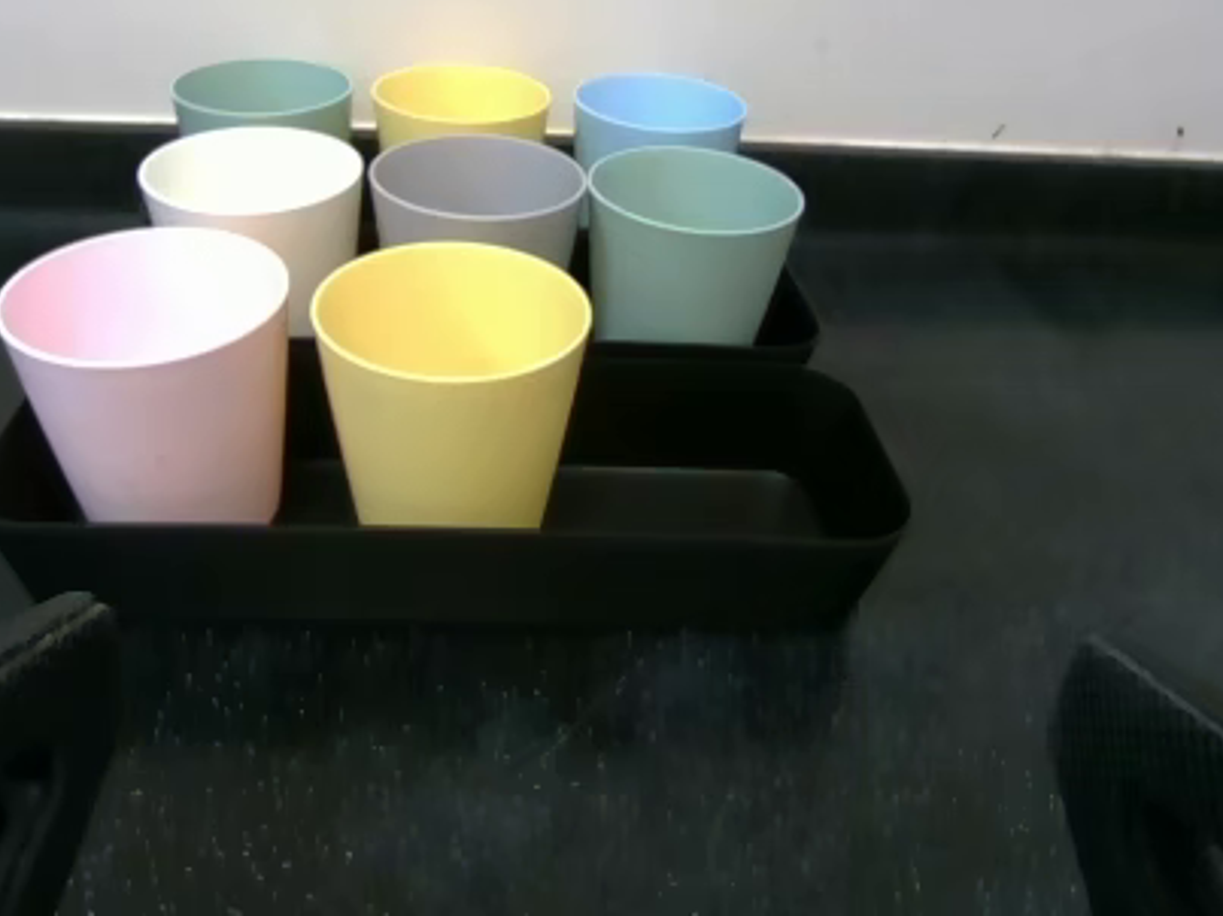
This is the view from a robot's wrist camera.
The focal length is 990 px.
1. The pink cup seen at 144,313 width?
6.7 centimetres
